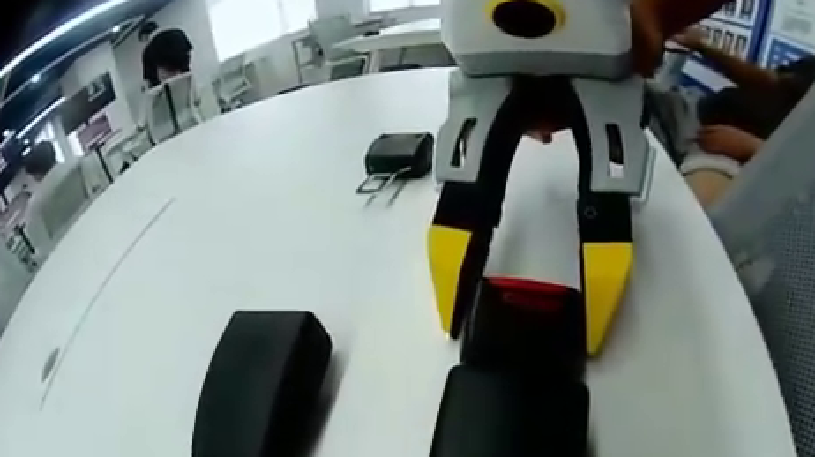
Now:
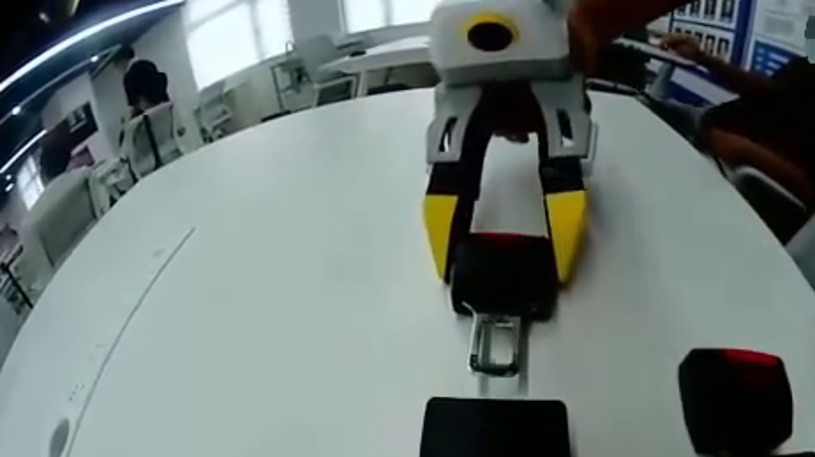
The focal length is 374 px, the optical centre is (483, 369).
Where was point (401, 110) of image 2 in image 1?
[369, 87]
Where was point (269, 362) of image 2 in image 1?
[189, 286]
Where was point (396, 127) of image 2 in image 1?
[354, 103]
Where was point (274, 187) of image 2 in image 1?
[240, 157]
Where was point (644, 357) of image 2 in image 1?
hidden
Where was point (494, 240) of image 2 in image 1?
moved
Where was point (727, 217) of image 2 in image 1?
hidden
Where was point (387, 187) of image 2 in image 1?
[318, 154]
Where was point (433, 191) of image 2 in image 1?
moved
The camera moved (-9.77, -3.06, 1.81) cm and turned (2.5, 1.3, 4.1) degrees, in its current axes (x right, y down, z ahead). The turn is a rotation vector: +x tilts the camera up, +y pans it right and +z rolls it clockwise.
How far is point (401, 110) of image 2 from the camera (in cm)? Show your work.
Same point in image 1: (369, 87)
Lens distortion: too large to triangulate
Estimated depth ≈ 42.8 cm
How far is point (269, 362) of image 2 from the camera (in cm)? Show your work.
Same point in image 1: (189, 286)
Lens distortion: too large to triangulate
Estimated depth ≈ 17.3 cm
